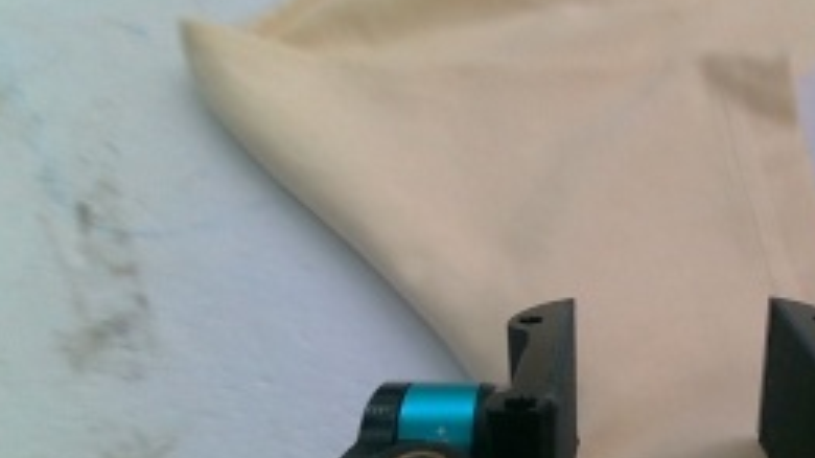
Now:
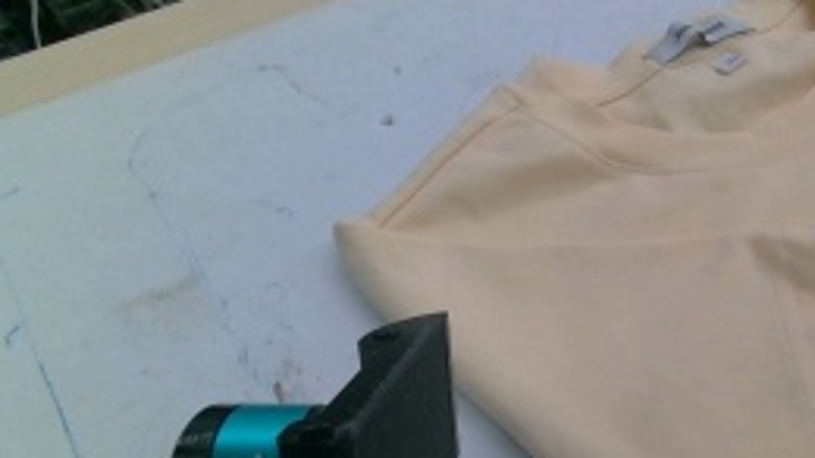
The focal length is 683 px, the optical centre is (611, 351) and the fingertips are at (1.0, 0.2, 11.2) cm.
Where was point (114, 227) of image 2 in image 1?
out of view
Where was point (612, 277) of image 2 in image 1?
[526, 98]
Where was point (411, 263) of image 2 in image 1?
[277, 71]
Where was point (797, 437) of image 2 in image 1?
[739, 271]
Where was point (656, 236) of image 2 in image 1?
[586, 61]
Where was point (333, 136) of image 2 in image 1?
out of view
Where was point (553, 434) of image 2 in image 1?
[420, 257]
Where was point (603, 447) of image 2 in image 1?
[483, 268]
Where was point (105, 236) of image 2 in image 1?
out of view
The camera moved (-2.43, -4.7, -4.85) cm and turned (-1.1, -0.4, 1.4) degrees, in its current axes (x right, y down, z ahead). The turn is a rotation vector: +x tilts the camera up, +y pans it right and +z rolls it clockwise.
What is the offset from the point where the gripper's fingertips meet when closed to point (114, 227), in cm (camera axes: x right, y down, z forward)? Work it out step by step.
In image 1: out of view, so can't triangulate
Depth ≈ 24.9 cm
Right of the camera ≈ -18.3 cm
Down from the camera ≈ -4.6 cm
From the fingertips = (right, down, depth) - fingertips = (-18.3, -4.6, 24.9) - (1.0, 0.2, 11.2) = (-19.3, -4.8, 13.7) cm
Would closing now pinch that exact spot? no
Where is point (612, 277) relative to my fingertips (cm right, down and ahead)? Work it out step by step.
In image 1: (526, 98)
Lens distortion: small
With the camera's turn undone = (526, 98) rotated by (1.1, 0.4, -1.4) degrees = (524, 85)
Parallax in y = 85 - 277 = -192 px
Pixels from centre = 85 - 351 = -266 px
Depth = (focal length · move down - pixels from centre · move ahead) / parallax = (683 · (-4.7) - (-266) · (-4.85)) / (-192) = (-3210.1 - 1290.1) / (-192) = -4500.2 / (-192) = 23.4 cm
Right of the camera = (x - centre x) · depth / focal length = (612 - 611) · 23.4 / 683 = 0.0 cm
Down from the camera = (y - centre y) · depth / focal length = (277 - 351) · 23.4 / 683 = -2.5 cm
From the fingertips = (right, down, depth) - fingertips = (0.0, -2.5, 23.4) - (1.0, 0.2, 11.2) = (-1.0, -2.7, 12.2) cm
Would closing now pinch that exact spot? no
